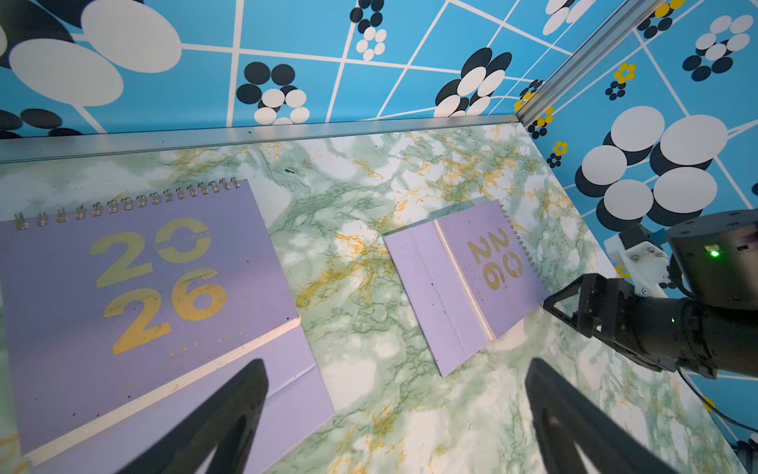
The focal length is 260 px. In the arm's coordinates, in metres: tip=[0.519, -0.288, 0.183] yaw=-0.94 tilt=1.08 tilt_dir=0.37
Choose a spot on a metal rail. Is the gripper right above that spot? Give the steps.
Metal rail: at (287, 133)
Going straight down, the gripper lands at: (307, 387)
Gap right in the picture ~ -0.065 m
Gap up in the picture ~ 0.255 m
Picture right, in the arm's axes = (cos(yaw), sin(yaw)) = (cos(-0.94), sin(-0.94)) = (0.590, -0.808)
Picture up, in the arm's axes = (-sin(yaw), cos(yaw)) = (0.808, 0.590)
Move = gap right * picture right + gap up * picture up = -0.065 * (0.590, -0.808) + 0.255 * (0.808, 0.590) = (0.168, 0.203) m
Target = tip + move = (0.519, -0.288) + (0.168, 0.203) = (0.687, -0.085) m
Distance to move = sqrt(0.168**2 + 0.203**2) = 0.264 m
Lined up (within 0.02 m)? 0.264 >= 0.02, so no
